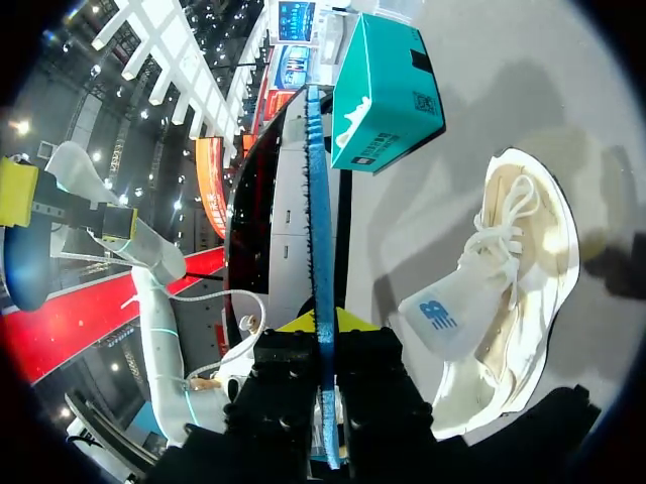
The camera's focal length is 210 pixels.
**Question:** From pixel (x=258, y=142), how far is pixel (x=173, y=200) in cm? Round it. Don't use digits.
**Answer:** Four hundred twenty-two centimetres

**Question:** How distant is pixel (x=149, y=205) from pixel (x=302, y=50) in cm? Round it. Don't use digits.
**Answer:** Six hundred ninety-five centimetres

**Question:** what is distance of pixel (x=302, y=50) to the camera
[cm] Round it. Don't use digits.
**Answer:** Five hundred fifty-two centimetres

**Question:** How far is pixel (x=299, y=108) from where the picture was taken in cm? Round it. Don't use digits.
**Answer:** Two hundred fifty centimetres

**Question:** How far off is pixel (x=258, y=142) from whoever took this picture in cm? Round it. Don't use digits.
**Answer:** Two hundred forty-seven centimetres

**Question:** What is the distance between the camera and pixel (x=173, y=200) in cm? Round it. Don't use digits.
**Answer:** Four hundred eighty-five centimetres

